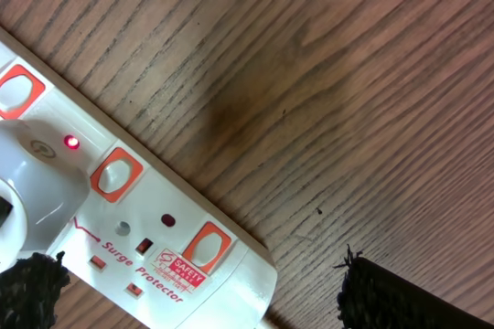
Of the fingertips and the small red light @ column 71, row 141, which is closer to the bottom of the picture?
The fingertips
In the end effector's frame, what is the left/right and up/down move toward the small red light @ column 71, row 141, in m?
0.058 m to the left / 0.026 m up
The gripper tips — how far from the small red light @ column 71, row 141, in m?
About 0.081 m
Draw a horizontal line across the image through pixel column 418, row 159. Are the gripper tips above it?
No
